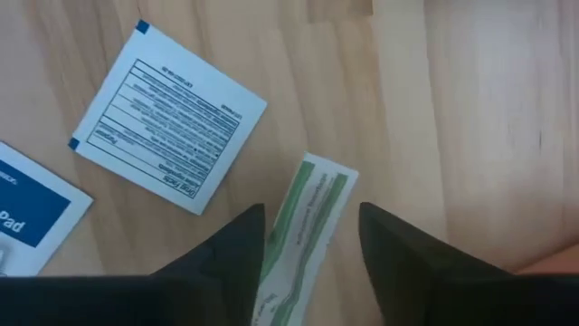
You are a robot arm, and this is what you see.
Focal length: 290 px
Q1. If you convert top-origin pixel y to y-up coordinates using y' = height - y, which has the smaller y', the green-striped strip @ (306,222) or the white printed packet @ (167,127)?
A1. The green-striped strip

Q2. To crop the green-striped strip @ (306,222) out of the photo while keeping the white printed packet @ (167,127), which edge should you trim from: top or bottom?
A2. Bottom

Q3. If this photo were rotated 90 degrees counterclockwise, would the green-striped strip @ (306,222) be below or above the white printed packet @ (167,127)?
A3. Above

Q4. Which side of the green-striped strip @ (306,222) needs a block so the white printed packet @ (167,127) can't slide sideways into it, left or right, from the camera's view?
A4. Left

